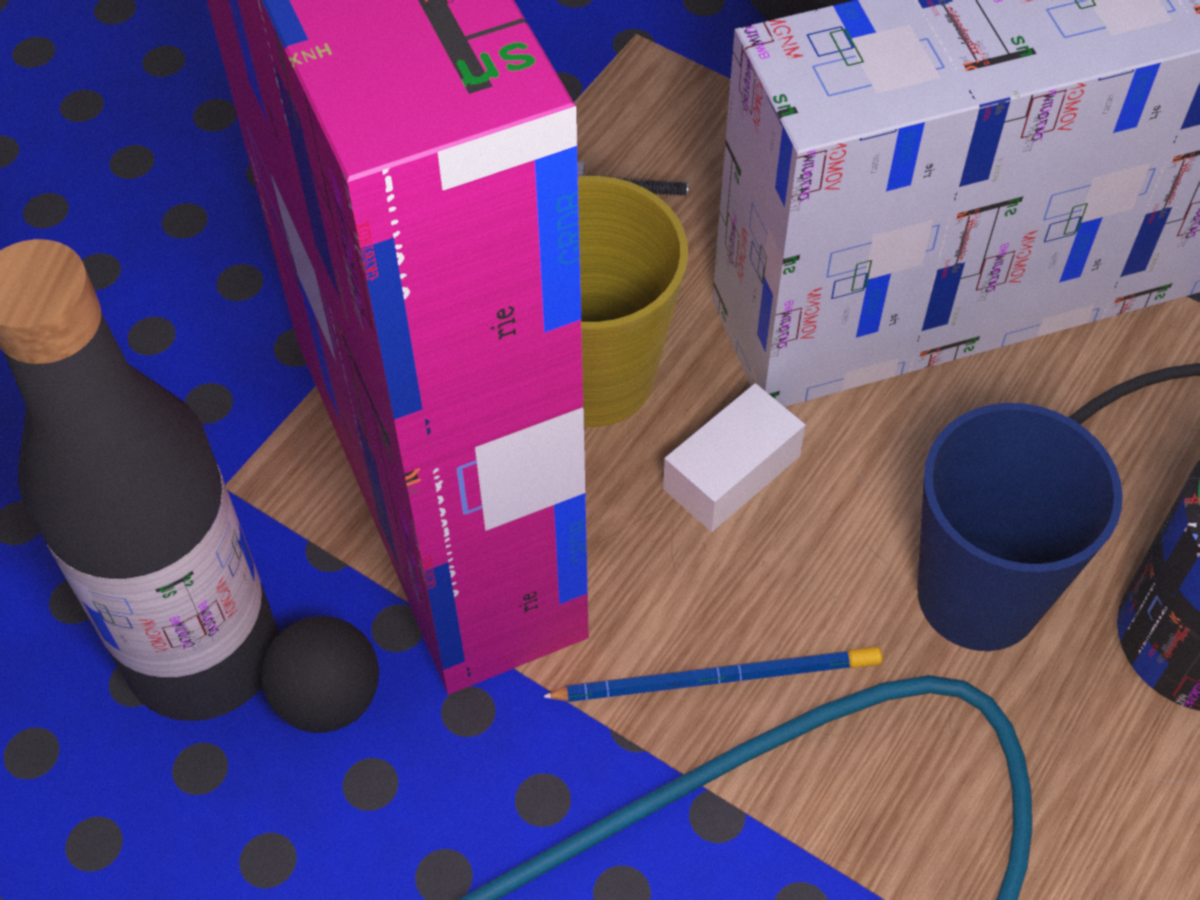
- Quick one: how much further out is the spot at (990,421) than the bottle at (129,498)?
[a] 1.2 cm [b] 9.9 cm [c] 4.9 cm [d] 2.4 cm
- b
- What's the distance from my viewpoint to the pencil at (719,675)?
[a] 65.0 cm [b] 15.0 cm [c] 31.2 cm
- a
- Which is nearest the camera out of the ball at (320,674) and the spot at (718,36)?
[a] the ball at (320,674) [b] the spot at (718,36)
- a
- what depth is the spot at (1042,468) at
[a] 31.7 cm [b] 63.8 cm
- b
- Find the distance between the spot at (154,607) and the pencil at (719,675).
[a] 21.0 cm [b] 5.1 cm [c] 10.3 cm [d] 42.9 cm
- a
- Find the depth of the block at (733,457).
[a] 37.4 cm [b] 11.3 cm [c] 20.5 cm [d] 68.1 cm
- d
